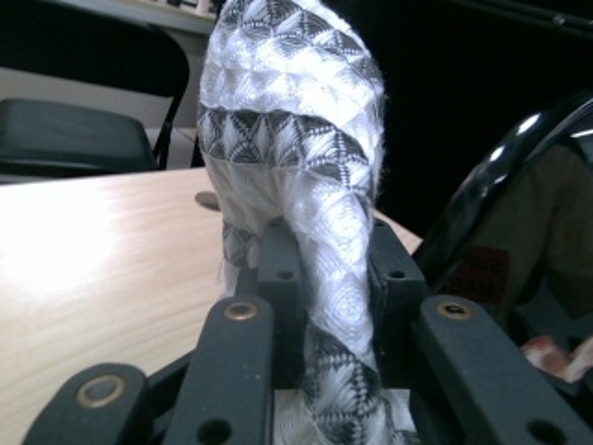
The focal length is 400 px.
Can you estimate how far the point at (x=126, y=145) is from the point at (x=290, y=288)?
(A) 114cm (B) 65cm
(A) 114cm
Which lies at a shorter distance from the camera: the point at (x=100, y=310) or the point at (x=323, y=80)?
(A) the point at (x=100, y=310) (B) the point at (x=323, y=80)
(B) the point at (x=323, y=80)
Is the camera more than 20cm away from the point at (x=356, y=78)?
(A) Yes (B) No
(B) No
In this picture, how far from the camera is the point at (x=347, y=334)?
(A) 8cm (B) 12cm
(A) 8cm
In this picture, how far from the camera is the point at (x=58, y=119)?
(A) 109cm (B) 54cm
(A) 109cm
